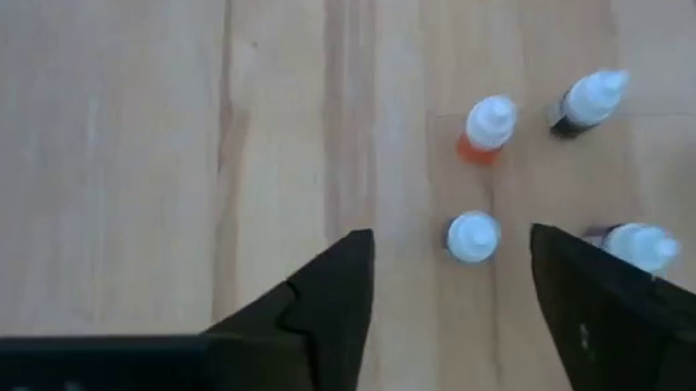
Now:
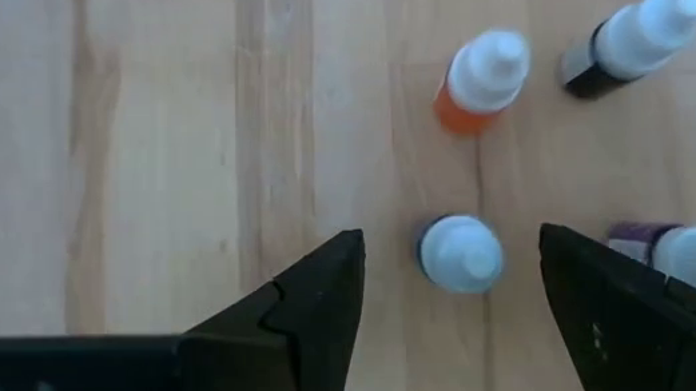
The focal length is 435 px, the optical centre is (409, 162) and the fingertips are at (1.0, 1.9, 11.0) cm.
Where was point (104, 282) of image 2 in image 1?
[238, 256]
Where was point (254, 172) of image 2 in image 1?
[335, 187]
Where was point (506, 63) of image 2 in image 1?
[499, 118]
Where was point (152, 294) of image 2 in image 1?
[269, 265]
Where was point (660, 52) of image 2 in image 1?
[602, 110]
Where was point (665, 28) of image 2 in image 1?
[602, 96]
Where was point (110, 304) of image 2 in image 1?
[241, 271]
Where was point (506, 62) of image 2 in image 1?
[499, 118]
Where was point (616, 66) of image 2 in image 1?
[578, 117]
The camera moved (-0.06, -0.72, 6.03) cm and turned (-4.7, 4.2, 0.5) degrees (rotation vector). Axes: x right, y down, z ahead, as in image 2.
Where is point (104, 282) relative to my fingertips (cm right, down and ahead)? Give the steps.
In image 1: (238, 256)
Lens distortion: small
Corrected for the turn = (238, 256) rotated by (4.7, -4.2, -0.5) degrees = (204, 223)
Parallax in x = 204 - 104 = 100 px
Pixels from centre = 204 - 409 = -205 px
Depth = (focal length × move right - pixels from centre × move ahead) / parallax = (435 × (-0.06) - (-205) × 6.03) / 100 = (-26.1 - (-1236.15)) / 100 = 1210.05 / 100 = 12.1 cm
Right of the camera = (x - centre x) × depth / focal length = (104 - 409) × 12.1 / 435 = -8.5 cm
Down from the camera = (y - centre y) × depth / focal length = (282 - 162) × 12.1 / 435 = 3.3 cm
From the fingertips = (right, down, depth) - fingertips = (-8.5, 3.3, 12.1) - (1.0, 1.9, 11.0) = (-9.5, 1.4, 1.1) cm
Would the fingertips close on that exact spot? no
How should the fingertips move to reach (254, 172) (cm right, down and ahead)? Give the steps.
In image 1: (335, 187)
Lens distortion: small
Corrected for the turn = (335, 187) rotated by (4.7, -4.2, -0.5) degrees = (302, 152)
Parallax in x = 302 - 254 = 48 px
Pixels from centre = 302 - 409 = -107 px
Depth = (focal length × move right - pixels from centre × move ahead) / parallax = (435 × (-0.06) - (-107) × 6.03) / 48 = (-26.1 - (-645.21)) / 48 = 619.11 / 48 = 12.9 cm
Right of the camera = (x - centre x) × depth / focal length = (254 - 409) × 12.9 / 435 = -4.6 cm
Down from the camera = (y - centre y) × depth / focal length = (172 - 162) × 12.9 / 435 = 0.3 cm
From the fingertips = (right, down, depth) - fingertips = (-4.6, 0.3, 12.9) - (1.0, 1.9, 11.0) = (-5.6, -1.6, 1.9) cm
Would the fingertips close on that exact spot? no
